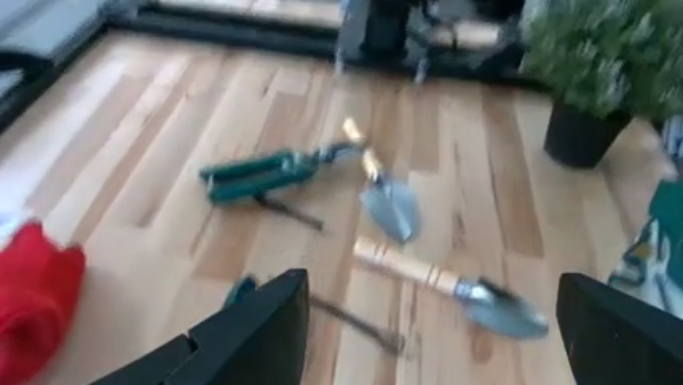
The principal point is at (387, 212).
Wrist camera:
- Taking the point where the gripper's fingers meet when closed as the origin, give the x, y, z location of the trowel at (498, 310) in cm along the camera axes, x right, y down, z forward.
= 8.3, 6.3, 32.1
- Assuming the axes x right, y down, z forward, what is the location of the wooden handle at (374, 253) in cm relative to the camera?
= -1.1, 3.6, 45.0
